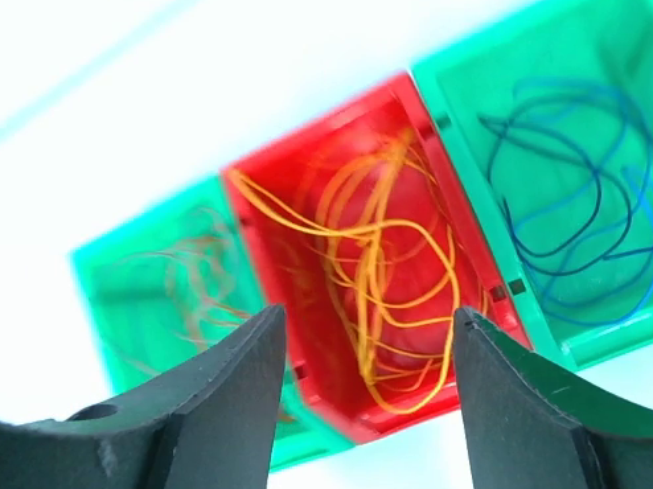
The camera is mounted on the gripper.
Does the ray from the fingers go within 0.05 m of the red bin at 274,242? no
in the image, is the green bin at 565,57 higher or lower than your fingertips higher
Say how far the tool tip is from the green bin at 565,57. 0.233 m
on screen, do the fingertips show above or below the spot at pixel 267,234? below
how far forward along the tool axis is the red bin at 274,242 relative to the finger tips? 0.114 m
